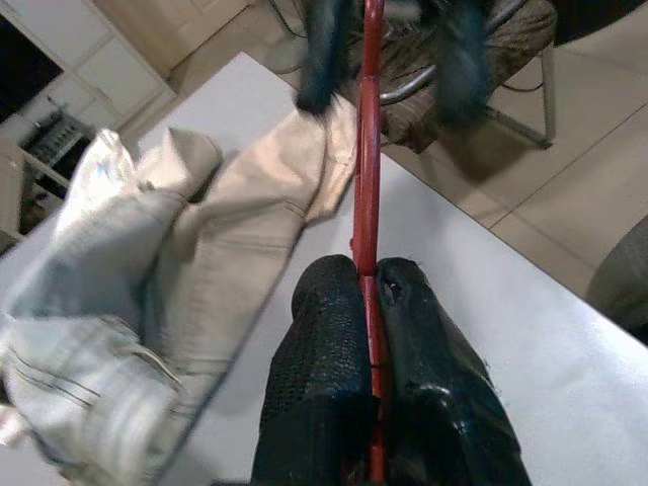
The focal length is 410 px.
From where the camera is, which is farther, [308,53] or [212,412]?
[212,412]

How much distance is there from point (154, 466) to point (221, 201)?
0.228m

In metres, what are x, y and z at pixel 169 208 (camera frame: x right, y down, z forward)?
(-0.137, -0.032, 0.362)

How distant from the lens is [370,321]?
8.2 centimetres

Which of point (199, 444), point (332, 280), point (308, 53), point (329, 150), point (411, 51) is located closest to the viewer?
point (332, 280)

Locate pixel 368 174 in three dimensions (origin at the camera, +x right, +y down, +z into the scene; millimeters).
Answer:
(10, -16, 94)

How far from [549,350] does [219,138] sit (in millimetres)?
498

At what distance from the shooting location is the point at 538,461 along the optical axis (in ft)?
0.766

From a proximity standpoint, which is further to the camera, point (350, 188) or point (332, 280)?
point (350, 188)

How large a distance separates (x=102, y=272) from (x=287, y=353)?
0.296 meters

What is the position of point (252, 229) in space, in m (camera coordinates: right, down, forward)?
(-0.067, -0.014, 0.388)

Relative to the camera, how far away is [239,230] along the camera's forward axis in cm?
38.6

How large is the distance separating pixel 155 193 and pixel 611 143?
1.131 m

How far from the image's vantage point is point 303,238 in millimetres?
410

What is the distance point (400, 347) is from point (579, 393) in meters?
0.239

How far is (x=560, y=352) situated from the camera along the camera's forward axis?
10.14 inches

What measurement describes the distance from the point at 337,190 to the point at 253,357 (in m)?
0.178

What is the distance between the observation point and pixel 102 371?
23.7 centimetres

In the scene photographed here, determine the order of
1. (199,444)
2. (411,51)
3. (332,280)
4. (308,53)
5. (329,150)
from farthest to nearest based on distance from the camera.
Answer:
(411,51), (329,150), (199,444), (308,53), (332,280)

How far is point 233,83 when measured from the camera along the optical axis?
2.206ft

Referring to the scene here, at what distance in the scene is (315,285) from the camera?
0.079 metres

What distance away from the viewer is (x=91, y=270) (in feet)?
0.983

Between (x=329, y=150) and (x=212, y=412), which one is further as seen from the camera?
(x=329, y=150)
